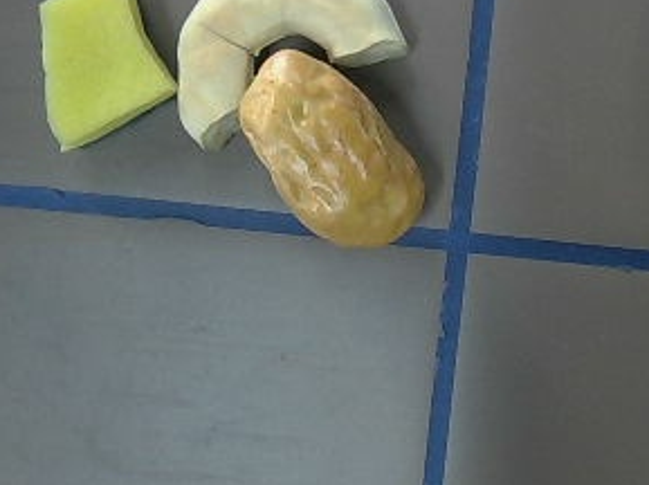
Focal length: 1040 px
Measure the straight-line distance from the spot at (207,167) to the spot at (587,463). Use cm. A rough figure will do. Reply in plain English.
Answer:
About 23 cm apart.
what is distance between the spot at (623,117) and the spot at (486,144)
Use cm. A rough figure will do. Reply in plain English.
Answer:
About 6 cm, straight-line.
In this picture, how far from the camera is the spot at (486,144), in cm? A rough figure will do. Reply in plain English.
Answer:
Looks like 48 cm.
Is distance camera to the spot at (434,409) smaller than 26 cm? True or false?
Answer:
false
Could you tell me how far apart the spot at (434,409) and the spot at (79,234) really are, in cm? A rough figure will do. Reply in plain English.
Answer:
The distance is about 19 cm.
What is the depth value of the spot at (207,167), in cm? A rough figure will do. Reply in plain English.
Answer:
50 cm from the camera.
